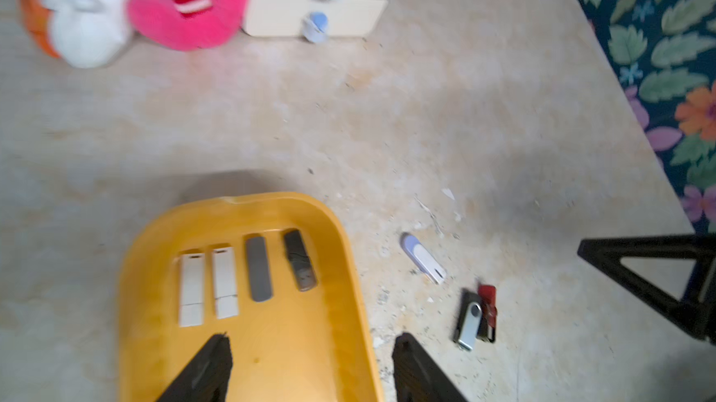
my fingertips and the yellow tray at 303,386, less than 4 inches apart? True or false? False.
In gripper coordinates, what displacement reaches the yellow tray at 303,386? Left 0.5 inches, down 6.5 inches and forward 3.2 inches.
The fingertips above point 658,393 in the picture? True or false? True.
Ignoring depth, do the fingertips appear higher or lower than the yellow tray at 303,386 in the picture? Higher.
